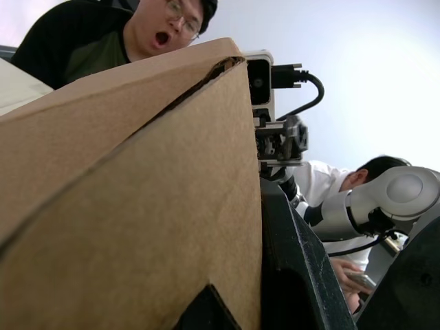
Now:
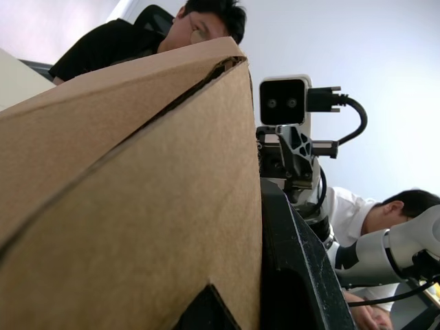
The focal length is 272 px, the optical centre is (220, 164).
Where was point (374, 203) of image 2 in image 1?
[347, 172]
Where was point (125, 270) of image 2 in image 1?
on the gripper
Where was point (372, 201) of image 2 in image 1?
[346, 170]
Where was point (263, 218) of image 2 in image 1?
on the gripper
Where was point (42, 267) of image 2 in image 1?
on the gripper
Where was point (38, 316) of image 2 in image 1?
on the gripper
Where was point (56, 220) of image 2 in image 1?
on the gripper
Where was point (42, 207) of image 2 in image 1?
on the gripper
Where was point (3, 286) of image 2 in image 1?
on the gripper
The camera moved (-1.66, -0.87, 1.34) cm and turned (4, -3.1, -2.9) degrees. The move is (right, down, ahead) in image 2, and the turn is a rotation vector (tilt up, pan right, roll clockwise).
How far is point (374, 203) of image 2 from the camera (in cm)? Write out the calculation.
Same point in image 1: (347, 172)
Lens distortion: small
Corrected for the turn = (347, 172) rotated by (-4, 3.1, 2.9) degrees = (365, 199)
Disparity in x = 365 - 374 = -9 px, too small to triangulate
Depth ~ 94.3 cm
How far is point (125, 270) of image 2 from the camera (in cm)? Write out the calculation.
Same point in image 1: it moves with the camera, so can't triangulate
Depth ~ 4.4 cm
